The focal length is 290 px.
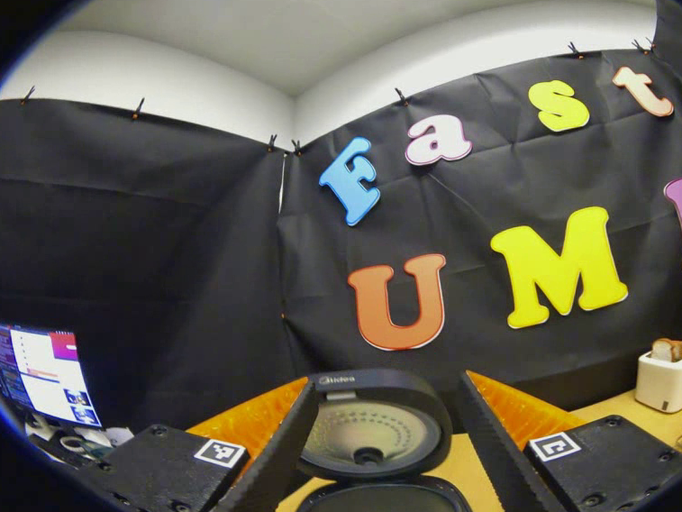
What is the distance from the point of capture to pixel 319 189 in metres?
1.064

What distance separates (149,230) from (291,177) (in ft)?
2.097

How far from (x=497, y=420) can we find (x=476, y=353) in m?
0.632

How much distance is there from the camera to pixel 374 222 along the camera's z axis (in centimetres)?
88.8

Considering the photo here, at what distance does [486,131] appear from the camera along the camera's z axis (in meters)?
0.693

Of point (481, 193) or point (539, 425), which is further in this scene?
point (481, 193)

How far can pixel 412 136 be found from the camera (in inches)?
33.56

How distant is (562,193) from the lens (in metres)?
0.535

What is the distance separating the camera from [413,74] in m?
1.170

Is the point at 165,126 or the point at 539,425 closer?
the point at 539,425

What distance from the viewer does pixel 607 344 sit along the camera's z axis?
425 mm

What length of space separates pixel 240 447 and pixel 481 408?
0.095 m

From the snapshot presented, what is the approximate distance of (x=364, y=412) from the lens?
0.819ft

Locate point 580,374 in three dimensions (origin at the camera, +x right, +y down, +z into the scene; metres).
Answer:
(0.567, 0.339, 0.457)

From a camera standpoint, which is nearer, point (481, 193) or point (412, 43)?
point (481, 193)

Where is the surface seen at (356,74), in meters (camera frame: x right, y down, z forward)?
(0.040, -1.311, 1.485)

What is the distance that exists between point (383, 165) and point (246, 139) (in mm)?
623

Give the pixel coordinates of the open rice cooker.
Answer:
[377, 469]
